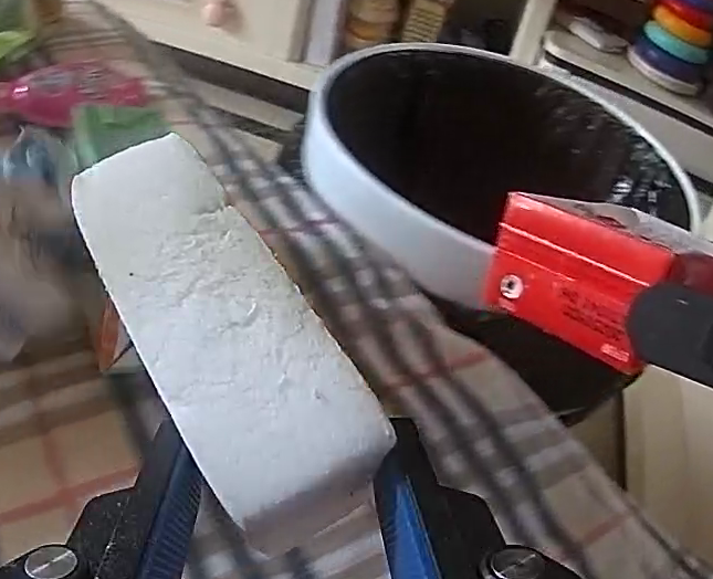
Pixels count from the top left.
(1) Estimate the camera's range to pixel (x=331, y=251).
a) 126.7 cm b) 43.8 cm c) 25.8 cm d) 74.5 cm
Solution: c) 25.8 cm
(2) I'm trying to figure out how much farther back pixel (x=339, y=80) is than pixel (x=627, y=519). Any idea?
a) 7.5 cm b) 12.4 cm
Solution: b) 12.4 cm
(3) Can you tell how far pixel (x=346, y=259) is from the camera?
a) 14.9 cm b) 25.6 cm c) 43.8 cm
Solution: b) 25.6 cm
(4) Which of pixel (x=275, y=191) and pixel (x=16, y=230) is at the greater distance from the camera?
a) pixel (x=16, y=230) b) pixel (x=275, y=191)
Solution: b) pixel (x=275, y=191)
